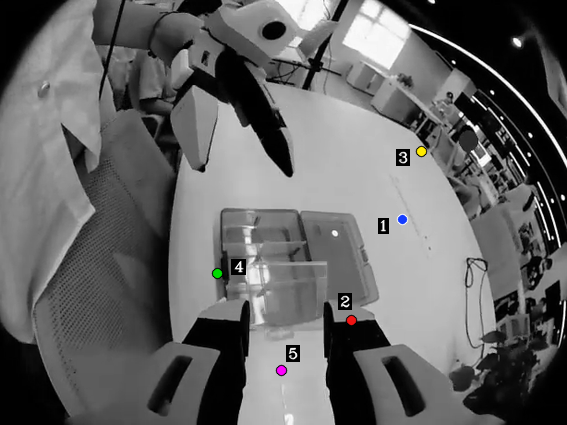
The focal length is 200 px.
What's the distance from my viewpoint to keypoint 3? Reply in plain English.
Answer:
The camera's distance to keypoint 3 comes out to 33.0 inches.
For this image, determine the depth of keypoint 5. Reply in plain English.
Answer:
Seen from the camera, keypoint 5 lies at a depth of 8.1 inches.
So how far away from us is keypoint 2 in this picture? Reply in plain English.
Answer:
Relative to the camera, keypoint 2 sits at a depth of 3.1 inches.
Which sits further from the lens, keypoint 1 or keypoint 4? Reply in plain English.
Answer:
Of keypoint 4 and keypoint 1, the camera is farther from keypoint 1.
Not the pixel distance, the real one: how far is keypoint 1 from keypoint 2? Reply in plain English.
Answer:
As the crow flies, keypoint 1 to keypoint 2 is 18.3 inches.
